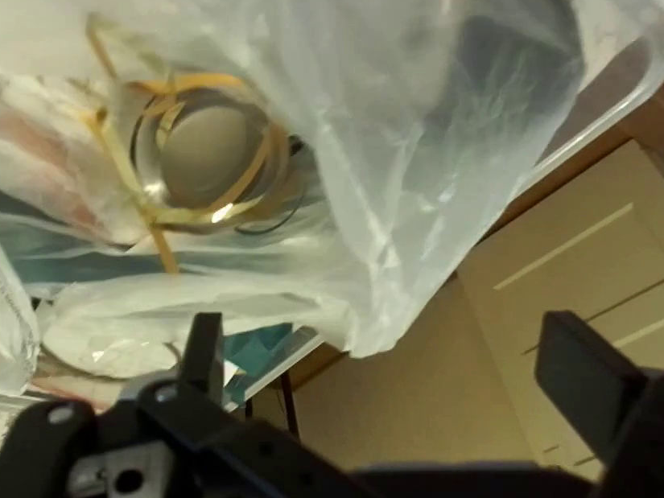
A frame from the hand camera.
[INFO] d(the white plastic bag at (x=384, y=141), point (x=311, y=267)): 0.090 m
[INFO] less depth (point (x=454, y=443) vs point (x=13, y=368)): point (x=13, y=368)
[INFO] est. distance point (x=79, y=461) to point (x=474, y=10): 0.239 m
